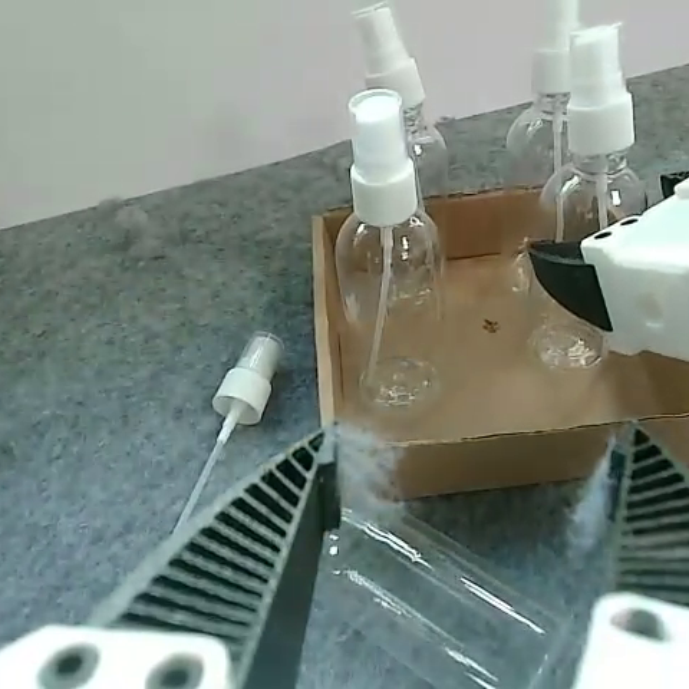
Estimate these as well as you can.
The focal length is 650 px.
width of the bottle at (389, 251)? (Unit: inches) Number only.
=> 1.6
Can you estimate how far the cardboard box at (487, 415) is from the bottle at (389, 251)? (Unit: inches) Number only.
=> 3.8
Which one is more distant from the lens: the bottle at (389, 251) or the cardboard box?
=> cardboard box
